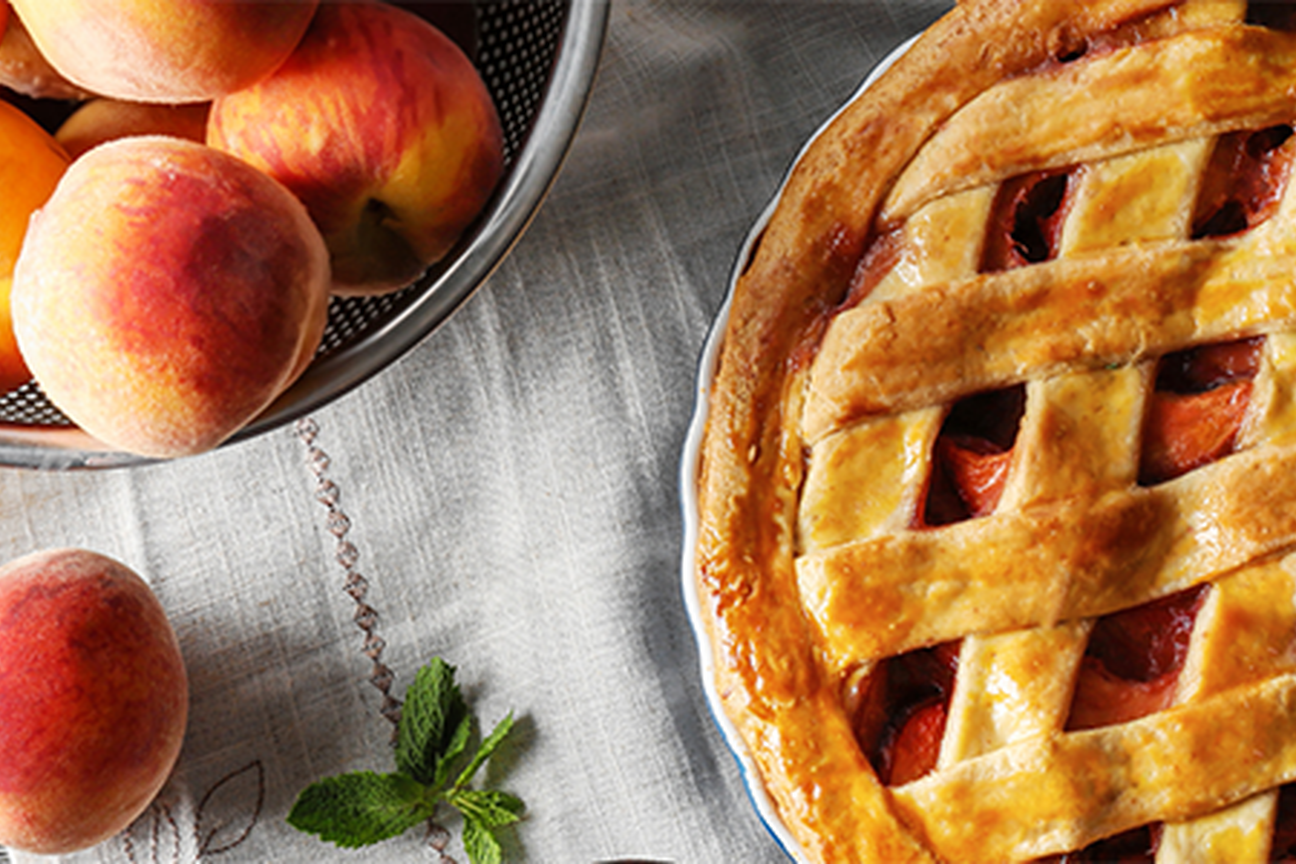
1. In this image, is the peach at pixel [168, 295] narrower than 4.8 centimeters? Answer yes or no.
no
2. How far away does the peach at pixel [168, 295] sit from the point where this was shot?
roughly 383 millimeters
